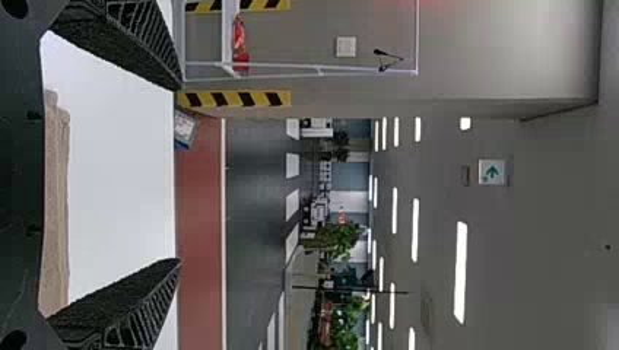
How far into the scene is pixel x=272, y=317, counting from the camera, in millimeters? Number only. 5513
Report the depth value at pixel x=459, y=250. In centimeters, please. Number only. 401.7
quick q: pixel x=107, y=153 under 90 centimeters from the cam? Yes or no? Yes
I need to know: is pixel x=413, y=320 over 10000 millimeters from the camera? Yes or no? No
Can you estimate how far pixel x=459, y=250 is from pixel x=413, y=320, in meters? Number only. 3.036
